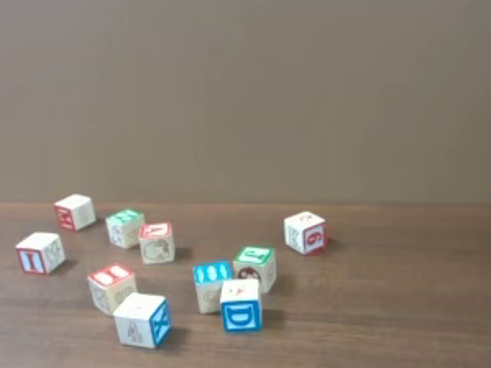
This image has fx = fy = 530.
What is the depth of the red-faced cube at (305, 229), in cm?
51.7
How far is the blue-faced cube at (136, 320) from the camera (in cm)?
39.3
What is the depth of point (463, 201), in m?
0.614
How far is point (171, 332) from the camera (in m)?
0.421
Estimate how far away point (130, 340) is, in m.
0.409
